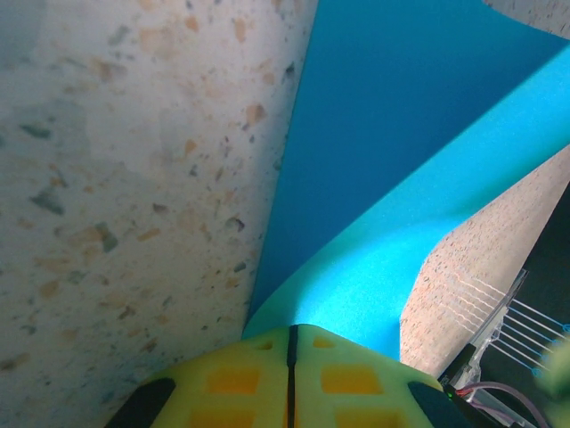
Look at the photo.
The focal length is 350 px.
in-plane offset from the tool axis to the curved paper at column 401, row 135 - 1.9 centimeters right / 5.8 centimeters up
